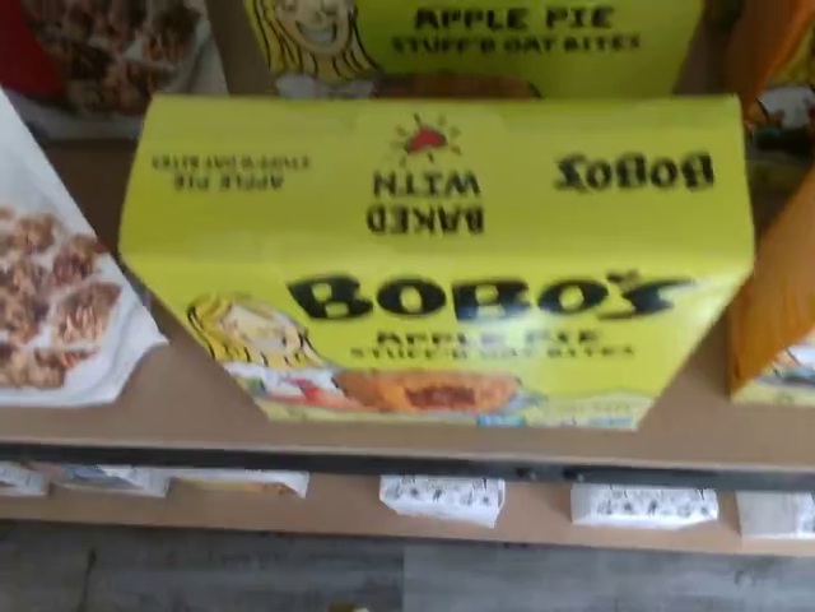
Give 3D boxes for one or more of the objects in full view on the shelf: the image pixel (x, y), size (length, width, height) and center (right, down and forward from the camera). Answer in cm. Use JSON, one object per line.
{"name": "yellow green snack box", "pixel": [481, 263], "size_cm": [15.0, 6.0, 15.3], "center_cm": [1.3, 0.0, 26.0]}

